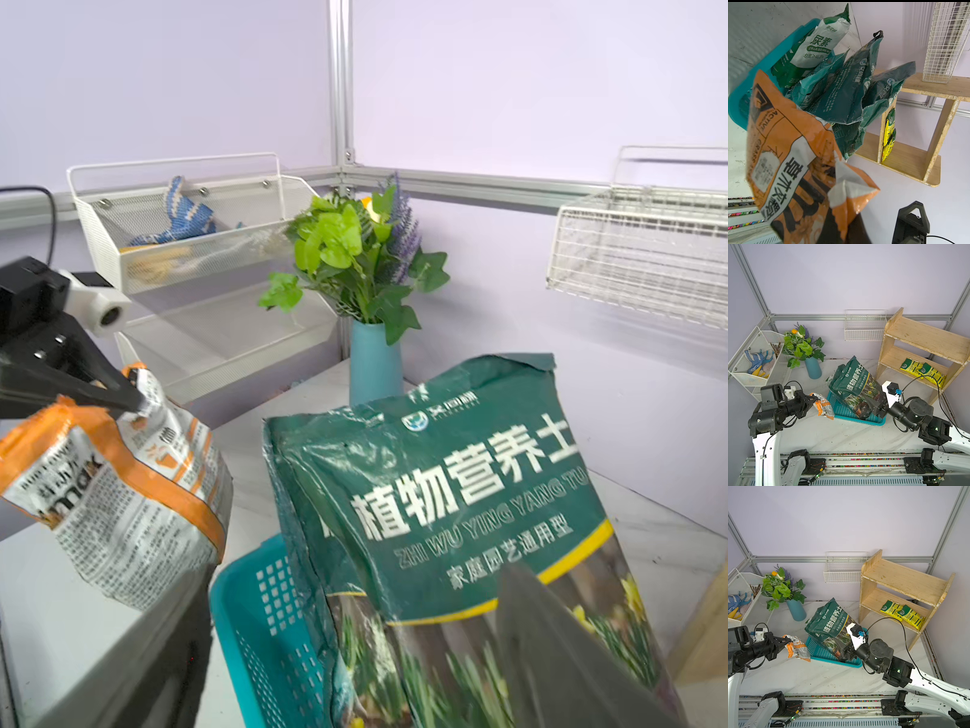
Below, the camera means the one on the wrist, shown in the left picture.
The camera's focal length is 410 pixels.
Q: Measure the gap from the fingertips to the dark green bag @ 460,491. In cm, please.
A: 19.6 centimeters from the fingertips.
